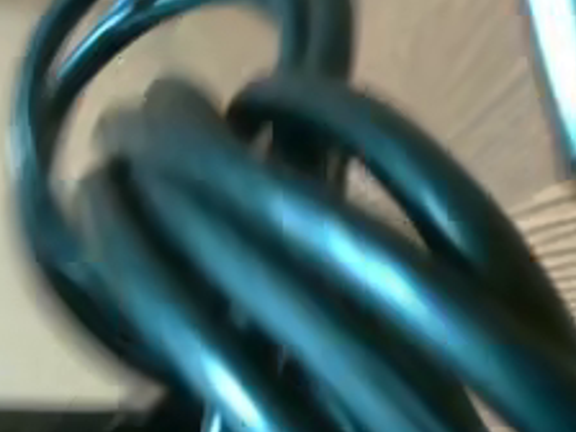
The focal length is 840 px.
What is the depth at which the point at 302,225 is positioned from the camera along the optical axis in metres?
0.073

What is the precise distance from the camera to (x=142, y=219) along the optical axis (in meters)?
0.080

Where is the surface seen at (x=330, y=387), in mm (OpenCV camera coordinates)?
(4, 14, 69)

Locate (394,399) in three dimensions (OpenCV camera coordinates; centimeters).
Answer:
(0.9, 1.5, 6.8)

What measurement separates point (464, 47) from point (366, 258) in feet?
1.239

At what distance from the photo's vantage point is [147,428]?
13.1 centimetres

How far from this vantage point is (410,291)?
6.9cm

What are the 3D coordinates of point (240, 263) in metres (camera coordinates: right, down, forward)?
(-0.004, 0.004, 0.074)

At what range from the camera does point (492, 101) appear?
407 mm

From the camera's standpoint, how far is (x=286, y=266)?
0.073 m

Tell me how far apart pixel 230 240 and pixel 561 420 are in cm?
3.2

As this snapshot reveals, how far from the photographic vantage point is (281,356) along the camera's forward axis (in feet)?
0.241

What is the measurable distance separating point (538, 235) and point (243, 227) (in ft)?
1.045

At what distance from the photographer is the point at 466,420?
0.068m

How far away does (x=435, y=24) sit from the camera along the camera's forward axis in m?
0.455

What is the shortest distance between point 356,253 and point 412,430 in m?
0.015
